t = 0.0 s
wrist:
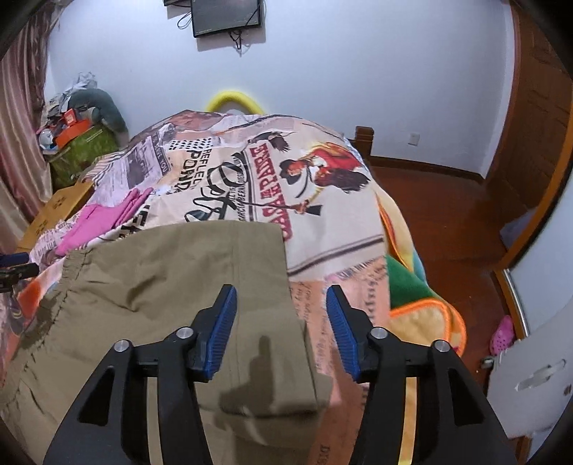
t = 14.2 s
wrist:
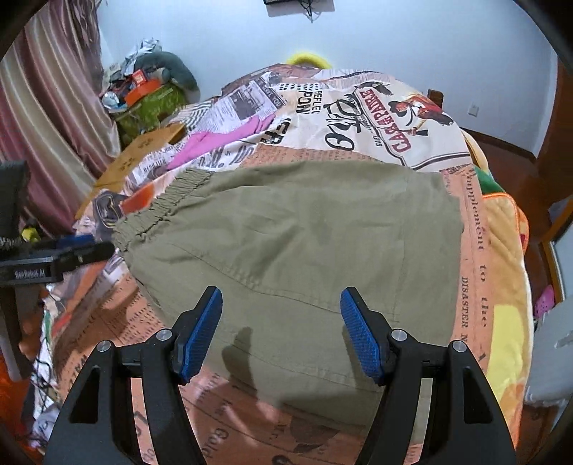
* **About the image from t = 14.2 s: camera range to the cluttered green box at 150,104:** 1152 millimetres
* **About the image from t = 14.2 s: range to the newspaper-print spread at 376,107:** 426 millimetres
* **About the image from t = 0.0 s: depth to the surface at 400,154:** 1414 millimetres
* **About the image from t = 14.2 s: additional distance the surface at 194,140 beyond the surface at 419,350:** 482 millimetres
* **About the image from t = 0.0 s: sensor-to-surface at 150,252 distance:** 258 millimetres
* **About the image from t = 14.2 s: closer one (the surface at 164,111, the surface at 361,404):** the surface at 361,404
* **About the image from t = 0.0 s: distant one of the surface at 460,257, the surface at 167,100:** the surface at 167,100
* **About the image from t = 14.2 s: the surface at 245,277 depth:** 179 millimetres
